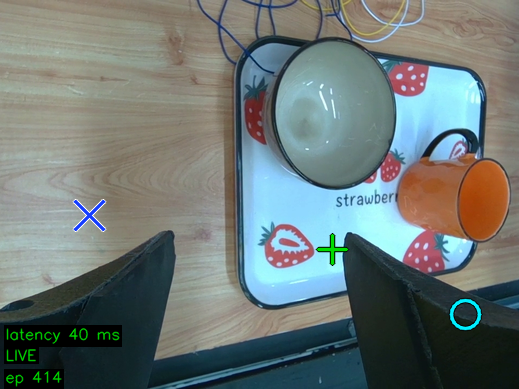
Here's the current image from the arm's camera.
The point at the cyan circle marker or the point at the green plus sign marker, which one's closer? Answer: the point at the cyan circle marker
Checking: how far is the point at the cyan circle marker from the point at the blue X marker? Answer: 287 mm
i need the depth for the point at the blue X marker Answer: 290 mm
